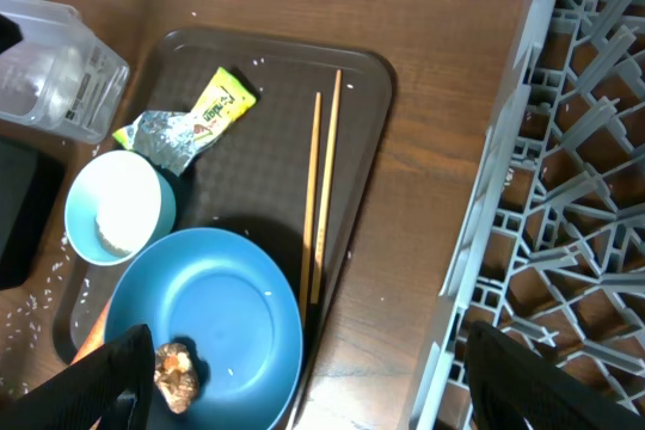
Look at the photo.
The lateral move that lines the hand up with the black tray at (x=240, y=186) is 3 inches to the left.
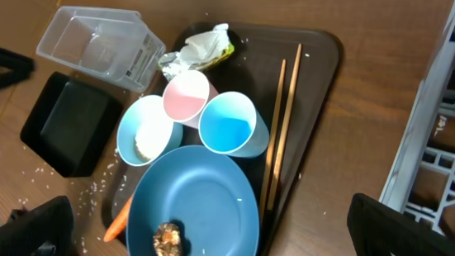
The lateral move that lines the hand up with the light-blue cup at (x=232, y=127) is 1 inch to the right.
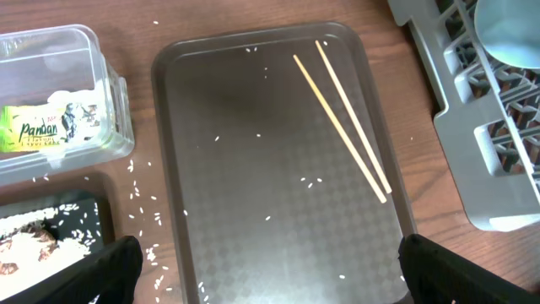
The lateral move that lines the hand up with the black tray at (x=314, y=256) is 2 inches to the right.
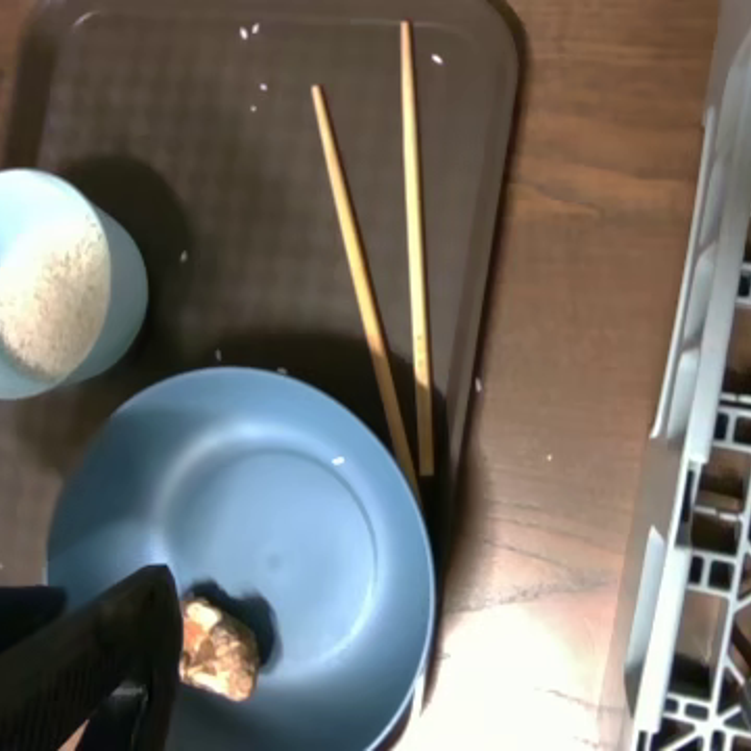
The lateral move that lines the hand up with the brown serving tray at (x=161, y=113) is 7 inches to the left.
